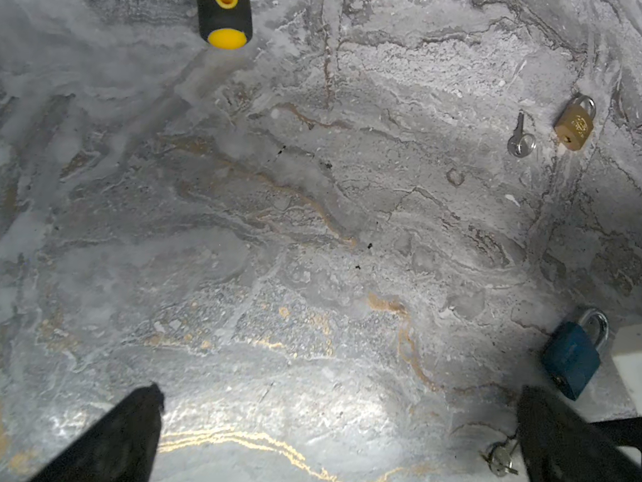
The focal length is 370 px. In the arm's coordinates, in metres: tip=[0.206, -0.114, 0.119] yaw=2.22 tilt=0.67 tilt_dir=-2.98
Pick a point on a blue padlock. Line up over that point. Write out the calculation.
Blue padlock: pixel (571, 358)
Going straight down, the gripper lands at: (263, 327)
Error right in the picture ~ 0.209 m
Error up in the picture ~ -0.032 m
Picture right, in the arm's axes = (cos(yaw), sin(yaw)) = (cos(2.22), sin(2.22)) = (-0.605, 0.797)
Picture up, in the arm's axes = (-sin(yaw), cos(yaw)) = (-0.797, -0.605)
Move = error right * picture right + error up * picture up = 0.209 * (-0.605, 0.797) + (-0.032) * (-0.797, -0.605) = (-0.101, 0.186) m
New position = tip + move = (0.206, -0.114) + (-0.101, 0.186) = (0.105, 0.072) m
Distance to move = sqrt((-0.101)**2 + 0.186**2) = 0.212 m
Lined up already (within 0.02 m)? 0.212 >= 0.02, so no
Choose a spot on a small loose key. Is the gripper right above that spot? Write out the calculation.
Small loose key: pixel (521, 137)
Going straight down, the gripper lands at: (263, 327)
Error right in the picture ~ 0.181 m
Error up in the picture ~ 0.113 m
Picture right, in the arm's axes = (cos(yaw), sin(yaw)) = (cos(2.22), sin(2.22)) = (-0.605, 0.797)
Picture up, in the arm's axes = (-sin(yaw), cos(yaw)) = (-0.797, -0.605)
Move = error right * picture right + error up * picture up = 0.181 * (-0.605, 0.797) + 0.113 * (-0.797, -0.605) = (-0.200, 0.076) m
New position = tip + move = (0.206, -0.114) + (-0.200, 0.076) = (0.006, -0.038) m
Distance to move = sqrt((-0.200)**2 + 0.076**2) = 0.214 m
Lined up (within 0.02 m)? 0.214 >= 0.02, so no
